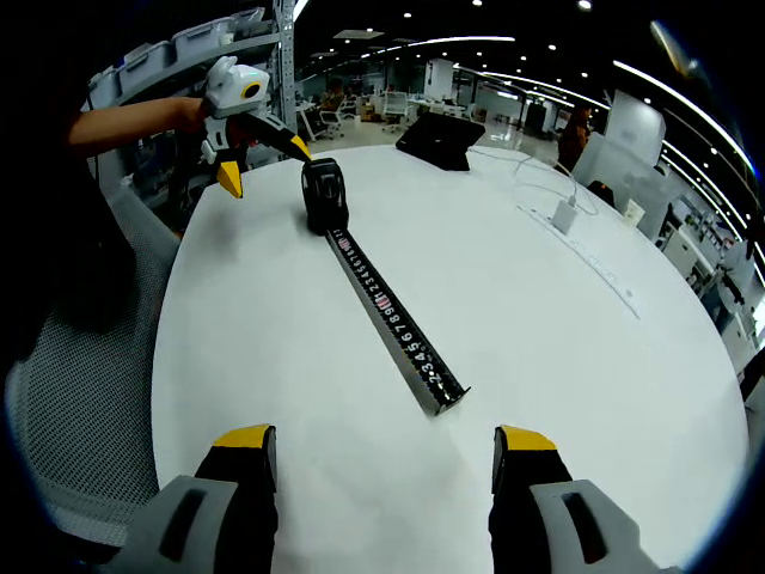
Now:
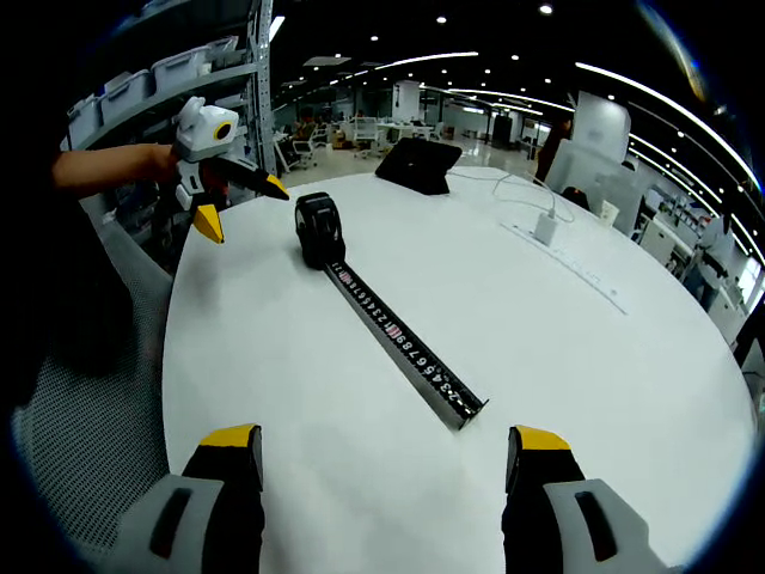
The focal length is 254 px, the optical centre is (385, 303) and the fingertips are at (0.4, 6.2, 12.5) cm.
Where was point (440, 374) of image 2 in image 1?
[424, 353]
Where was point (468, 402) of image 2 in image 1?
[448, 387]
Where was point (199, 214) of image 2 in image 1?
[221, 170]
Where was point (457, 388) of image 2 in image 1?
[439, 370]
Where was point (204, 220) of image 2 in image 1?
[226, 177]
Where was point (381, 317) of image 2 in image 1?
[373, 286]
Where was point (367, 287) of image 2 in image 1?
[364, 256]
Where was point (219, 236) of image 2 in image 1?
[238, 192]
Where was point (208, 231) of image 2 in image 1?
[229, 186]
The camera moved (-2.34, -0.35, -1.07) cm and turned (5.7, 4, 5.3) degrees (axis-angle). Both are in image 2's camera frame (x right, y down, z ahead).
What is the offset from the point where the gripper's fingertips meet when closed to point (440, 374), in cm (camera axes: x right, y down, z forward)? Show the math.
Match in image 1: (424, 353)
Lens distortion: small
With the camera's turn undone = (424, 353) rotated by (-5.7, -4, -5.3) degrees = (412, 376)
Parallax in x = 412 - 440 = -28 px
Pixels from centre = 412 - 385 = 27 px
Depth = (focal length × move right - pixels from centre × move ahead) / parallax = (254 × (-2.34) - 27 × (-1.07)) / (-28) = (-594.36 - (-28.89)) / (-28) = -565.47 / (-28) = 20.2 cm
Right of the camera ≈ 4.6 cm
Down from the camera ≈ 5.9 cm
From the fingertips = (right, down, depth) - fingertips = (4.6, 5.9, 20.2) - (0.4, 6.2, 12.5) = (4.2, -0.3, 7.7) cm
If I closed now, would that point be between the fingertips? no
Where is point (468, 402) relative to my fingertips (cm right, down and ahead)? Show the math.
Match in image 1: (448, 387)
Lens distortion: too large to triangulate
Depth ≈ 17.2 cm
Right of the camera ≈ 6.2 cm
Down from the camera ≈ 7.4 cm
From the fingertips = (right, down, depth) - fingertips = (6.2, 7.4, 17.2) - (0.4, 6.2, 12.5) = (5.8, 1.2, 4.7) cm
If I closed now, would that point be between the fingertips? no
